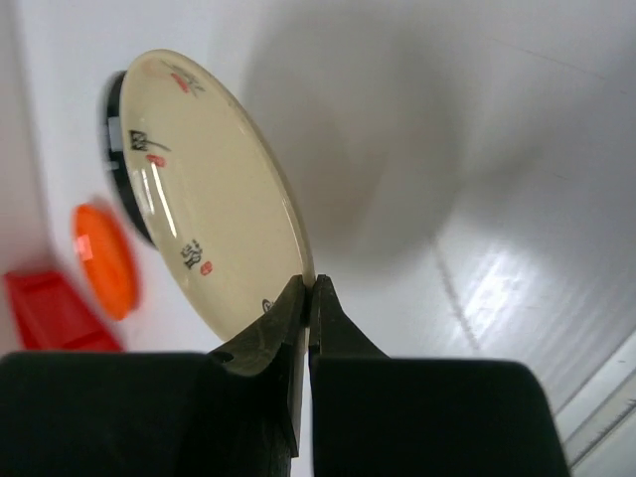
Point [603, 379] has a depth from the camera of 15.2 centimeters.
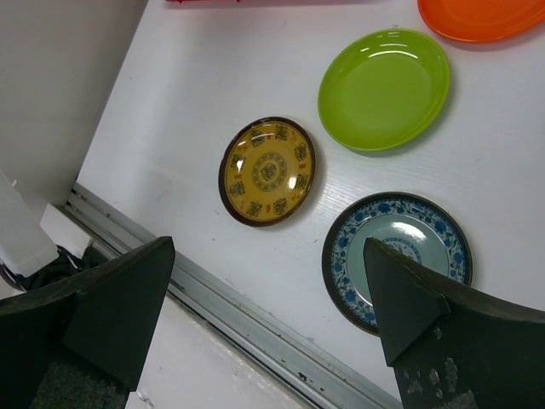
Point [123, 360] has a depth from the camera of 10.3 centimeters.
